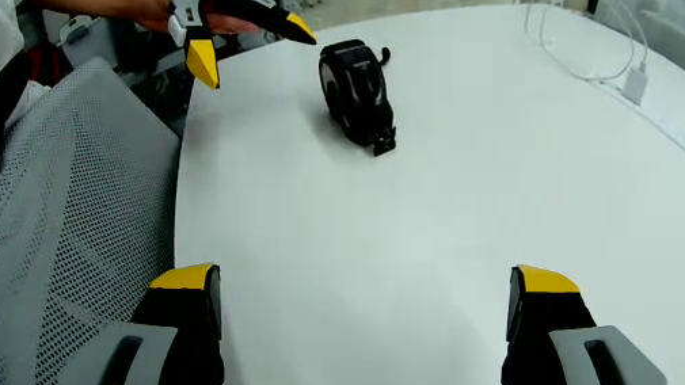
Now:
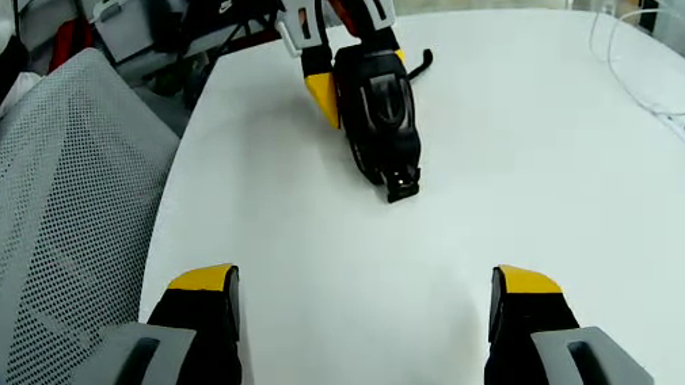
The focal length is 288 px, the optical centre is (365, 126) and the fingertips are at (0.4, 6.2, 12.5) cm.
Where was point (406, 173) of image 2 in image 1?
[384, 133]
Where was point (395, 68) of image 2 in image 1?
[369, 56]
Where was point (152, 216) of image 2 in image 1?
[167, 204]
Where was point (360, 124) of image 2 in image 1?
[347, 99]
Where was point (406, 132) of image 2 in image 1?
[381, 102]
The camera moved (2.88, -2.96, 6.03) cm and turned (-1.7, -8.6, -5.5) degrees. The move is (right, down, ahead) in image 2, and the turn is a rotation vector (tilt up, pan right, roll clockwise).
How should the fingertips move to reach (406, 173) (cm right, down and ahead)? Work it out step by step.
Match in image 1: (384, 133)
Lens distortion: small
With the camera's turn undone = (384, 133) rotated by (1.7, 8.6, 5.5) degrees = (428, 128)
Shift in y = 128 - 173 = -45 px
Pixels from centre = 128 - 126 = 2 px
Depth = (focal length × move down - pixels from centre × move ahead) / shift = (288 × (-2.96) - 2 × 6.03) / (-45) = (-852.48 - 12.06) / (-45) = -864.54 / (-45) = 19.2 cm
Right of the camera = (x - centre x) × depth / focal length = (406 - 365) × 19.2 / 288 = 2.7 cm
Down from the camera = (y - centre y) × depth / focal length = (173 - 126) × 19.2 / 288 = 3.1 cm
From the fingertips = (right, down, depth) - fingertips = (2.7, 3.1, 19.2) - (0.4, 6.2, 12.5) = (2.3, -3.1, 6.7) cm
Would closing now pinch that exact spot? no
